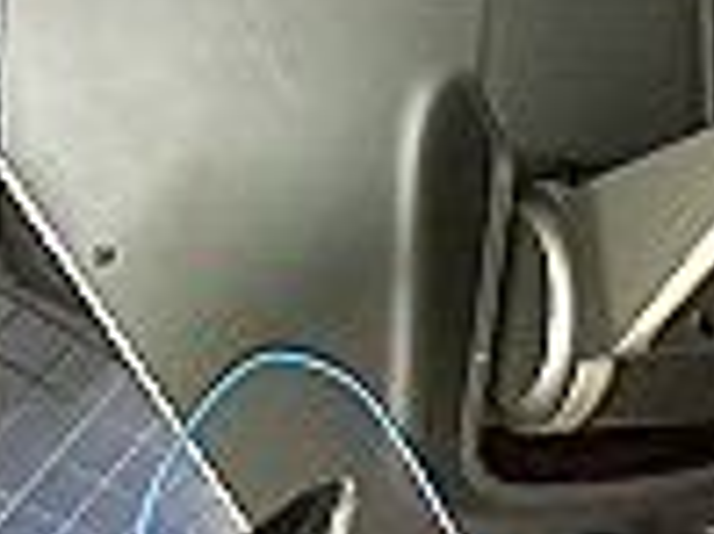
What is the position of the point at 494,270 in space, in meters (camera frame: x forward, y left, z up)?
(0.303, -0.066, -0.002)

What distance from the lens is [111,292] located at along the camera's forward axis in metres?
0.299

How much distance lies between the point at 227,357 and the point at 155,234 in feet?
0.214

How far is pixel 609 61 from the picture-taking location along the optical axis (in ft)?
1.266

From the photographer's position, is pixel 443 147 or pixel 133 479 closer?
pixel 443 147

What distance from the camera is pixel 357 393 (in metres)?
0.333

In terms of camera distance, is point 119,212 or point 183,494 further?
point 183,494

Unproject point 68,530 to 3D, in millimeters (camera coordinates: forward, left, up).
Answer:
(641, 267, -246)

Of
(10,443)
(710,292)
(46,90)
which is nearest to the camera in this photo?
(710,292)

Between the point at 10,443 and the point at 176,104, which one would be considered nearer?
the point at 176,104

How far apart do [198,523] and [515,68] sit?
0.543 m

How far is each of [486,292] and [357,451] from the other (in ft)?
0.356

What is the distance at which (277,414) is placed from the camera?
1.062ft

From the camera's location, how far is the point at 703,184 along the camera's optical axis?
0.704 ft

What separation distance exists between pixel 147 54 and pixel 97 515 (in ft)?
1.654

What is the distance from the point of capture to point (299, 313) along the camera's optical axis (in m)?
0.322

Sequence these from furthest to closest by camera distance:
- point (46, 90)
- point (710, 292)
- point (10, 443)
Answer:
point (10, 443) > point (46, 90) > point (710, 292)

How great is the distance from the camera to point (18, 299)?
58.7 cm

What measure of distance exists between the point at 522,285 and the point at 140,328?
175mm

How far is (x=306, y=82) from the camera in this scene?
315mm

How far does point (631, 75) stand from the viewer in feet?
1.278

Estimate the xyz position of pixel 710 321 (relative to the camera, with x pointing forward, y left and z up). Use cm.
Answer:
(22.3, -13.0, -2.0)

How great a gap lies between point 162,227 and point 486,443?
0.660 feet
